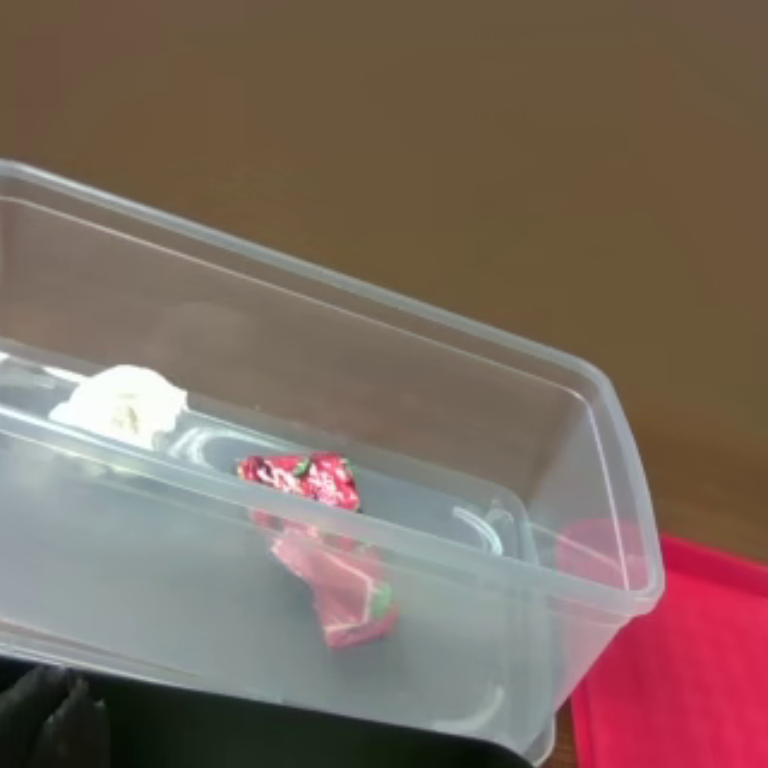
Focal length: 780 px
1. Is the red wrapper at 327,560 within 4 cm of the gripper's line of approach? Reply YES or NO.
NO
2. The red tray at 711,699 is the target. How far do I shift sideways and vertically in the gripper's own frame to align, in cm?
11.3 cm right / 20.6 cm down
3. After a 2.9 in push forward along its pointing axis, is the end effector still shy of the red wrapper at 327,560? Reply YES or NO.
YES
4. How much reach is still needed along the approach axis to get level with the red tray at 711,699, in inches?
8.2 in
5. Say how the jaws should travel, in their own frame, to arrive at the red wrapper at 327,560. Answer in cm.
4.5 cm left / 6.7 cm down / 12.6 cm forward
